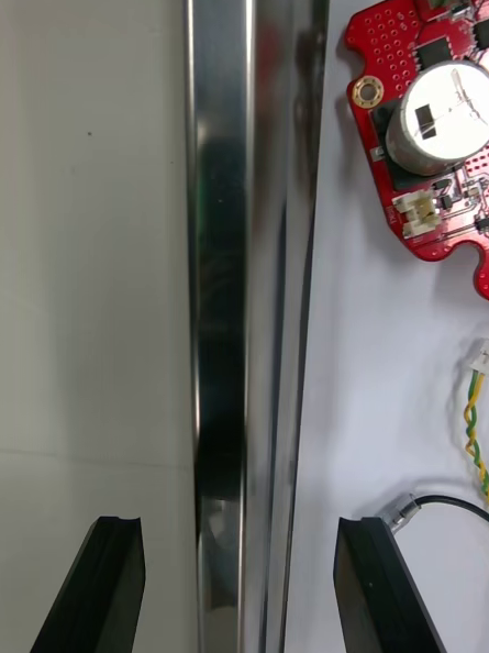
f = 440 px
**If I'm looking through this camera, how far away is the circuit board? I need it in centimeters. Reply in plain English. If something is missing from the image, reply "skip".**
From the viewpoint of this photo, the circuit board is 6.9cm away.

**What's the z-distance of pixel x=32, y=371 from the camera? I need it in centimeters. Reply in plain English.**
Pixel x=32, y=371 lies at roughly 12.2cm from the camera.

